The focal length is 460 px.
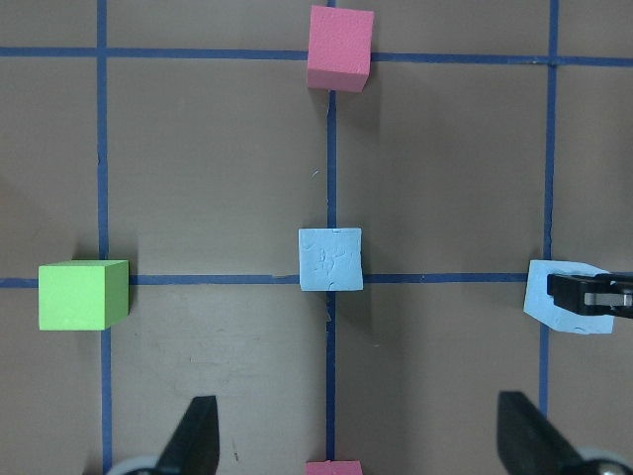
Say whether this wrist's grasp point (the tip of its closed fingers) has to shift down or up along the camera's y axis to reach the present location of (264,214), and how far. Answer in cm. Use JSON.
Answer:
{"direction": "up", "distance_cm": 8.5}

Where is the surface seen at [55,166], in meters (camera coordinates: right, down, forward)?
(-0.276, -0.076, 0.481)

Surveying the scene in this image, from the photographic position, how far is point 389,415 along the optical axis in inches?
20.01

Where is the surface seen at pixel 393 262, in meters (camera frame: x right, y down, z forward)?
(0.081, 0.026, 0.503)

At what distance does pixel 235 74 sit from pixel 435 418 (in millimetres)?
433

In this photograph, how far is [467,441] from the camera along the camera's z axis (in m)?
0.514

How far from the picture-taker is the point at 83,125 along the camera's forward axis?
1.576 feet

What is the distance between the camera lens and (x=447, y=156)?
0.502m

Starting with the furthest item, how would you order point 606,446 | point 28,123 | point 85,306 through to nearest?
point 606,446
point 28,123
point 85,306

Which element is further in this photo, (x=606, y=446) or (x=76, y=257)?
(x=606, y=446)

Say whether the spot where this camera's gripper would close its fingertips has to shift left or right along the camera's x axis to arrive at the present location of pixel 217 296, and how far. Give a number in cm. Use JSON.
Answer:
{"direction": "left", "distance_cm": 12.2}

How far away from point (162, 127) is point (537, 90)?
1.339 ft

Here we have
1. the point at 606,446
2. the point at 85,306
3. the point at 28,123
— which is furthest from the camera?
the point at 606,446

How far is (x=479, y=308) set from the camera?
0.509 meters

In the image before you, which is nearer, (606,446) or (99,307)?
(99,307)

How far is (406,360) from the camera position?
50.7cm

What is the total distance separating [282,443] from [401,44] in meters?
0.453

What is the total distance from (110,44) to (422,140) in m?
0.346

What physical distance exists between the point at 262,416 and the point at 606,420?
15.40 inches

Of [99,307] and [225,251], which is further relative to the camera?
[225,251]

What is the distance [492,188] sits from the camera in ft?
1.658

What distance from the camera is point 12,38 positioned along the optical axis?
47.3 centimetres

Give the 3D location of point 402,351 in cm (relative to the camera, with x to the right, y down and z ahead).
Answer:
(9.1, 12.4, 50.6)

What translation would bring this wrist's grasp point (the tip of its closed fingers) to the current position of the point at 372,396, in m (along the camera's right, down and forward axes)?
(0.046, 0.116, 0.346)

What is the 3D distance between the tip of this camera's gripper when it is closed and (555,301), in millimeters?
315

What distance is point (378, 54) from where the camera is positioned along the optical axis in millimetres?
493

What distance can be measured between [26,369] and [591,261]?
24.76 inches
